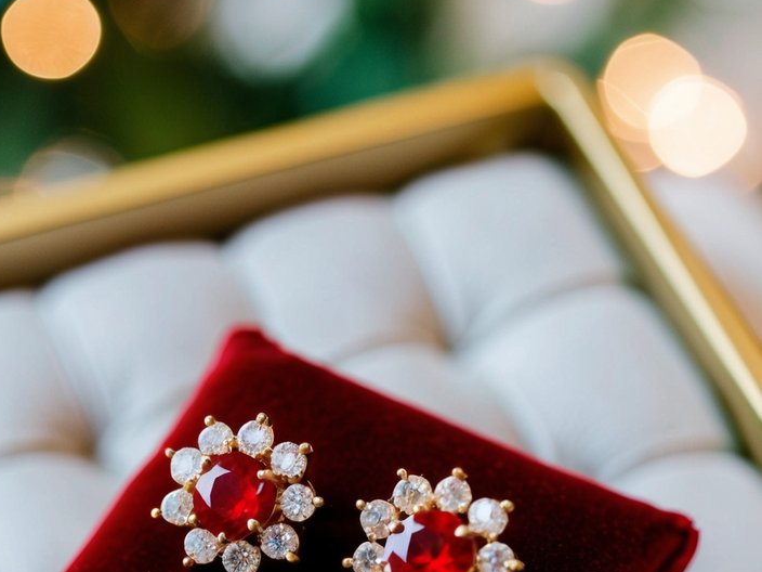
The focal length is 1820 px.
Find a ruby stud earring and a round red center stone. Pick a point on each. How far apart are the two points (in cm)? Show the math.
Ruby stud earring: pixel (433, 553), depth ≈ 15.3 cm
Round red center stone: pixel (232, 495), depth ≈ 15.7 cm
Gap in the image plane ≈ 1.8 cm
Depth gap = 15.7 - 15.3 = 0.4 cm
Total distance = √(gap in the image plane² + depth gap²) = √(1.8² + 0.4²) = 1.8 cm
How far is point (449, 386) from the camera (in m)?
0.184
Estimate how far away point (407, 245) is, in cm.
19.6
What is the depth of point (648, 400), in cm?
18.1
